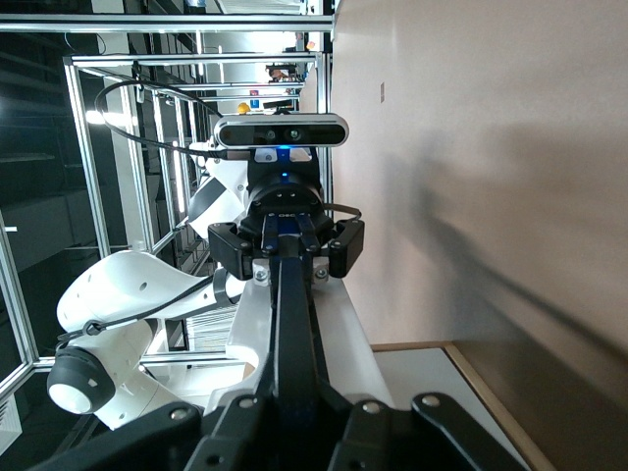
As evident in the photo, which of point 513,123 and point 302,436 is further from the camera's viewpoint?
point 513,123

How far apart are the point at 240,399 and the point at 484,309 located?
26.0 centimetres

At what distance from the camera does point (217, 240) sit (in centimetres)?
25.8

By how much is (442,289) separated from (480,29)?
9.74 inches

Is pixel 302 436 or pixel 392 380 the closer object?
pixel 302 436

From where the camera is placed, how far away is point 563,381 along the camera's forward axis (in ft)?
0.741

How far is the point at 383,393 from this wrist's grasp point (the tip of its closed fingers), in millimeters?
39

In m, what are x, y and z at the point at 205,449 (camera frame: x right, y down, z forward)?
(-0.027, 0.051, 0.090)

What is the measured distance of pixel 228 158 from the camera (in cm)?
30.4

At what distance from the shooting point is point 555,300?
0.231 m

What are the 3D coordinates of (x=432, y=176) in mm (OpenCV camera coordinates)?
(129, -68, 424)

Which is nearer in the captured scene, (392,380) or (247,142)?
(247,142)

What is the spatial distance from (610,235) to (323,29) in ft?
3.993

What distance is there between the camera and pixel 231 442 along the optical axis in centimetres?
9.3

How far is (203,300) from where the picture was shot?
558mm

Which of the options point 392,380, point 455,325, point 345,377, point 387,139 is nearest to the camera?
point 345,377

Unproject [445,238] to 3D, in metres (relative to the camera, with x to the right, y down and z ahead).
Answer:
(0.134, 0.002, 0.394)

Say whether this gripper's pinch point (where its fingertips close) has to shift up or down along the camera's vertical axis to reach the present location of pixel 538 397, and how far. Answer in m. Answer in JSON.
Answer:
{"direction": "down", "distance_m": 0.048}

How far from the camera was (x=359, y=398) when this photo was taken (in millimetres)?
150

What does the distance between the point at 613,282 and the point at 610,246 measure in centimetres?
1.8

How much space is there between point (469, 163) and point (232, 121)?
207mm

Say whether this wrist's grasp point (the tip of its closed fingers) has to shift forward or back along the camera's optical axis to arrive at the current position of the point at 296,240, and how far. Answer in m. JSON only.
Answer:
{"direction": "forward", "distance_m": 0.072}

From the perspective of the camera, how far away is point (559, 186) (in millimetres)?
223

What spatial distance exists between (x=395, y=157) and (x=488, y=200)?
0.272m

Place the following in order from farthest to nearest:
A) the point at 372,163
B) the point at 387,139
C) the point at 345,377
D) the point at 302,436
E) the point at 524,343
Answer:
the point at 372,163 → the point at 387,139 → the point at 524,343 → the point at 345,377 → the point at 302,436

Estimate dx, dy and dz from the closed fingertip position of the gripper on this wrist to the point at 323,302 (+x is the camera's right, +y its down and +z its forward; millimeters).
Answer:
(15, -22, 54)

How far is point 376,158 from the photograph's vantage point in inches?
26.89
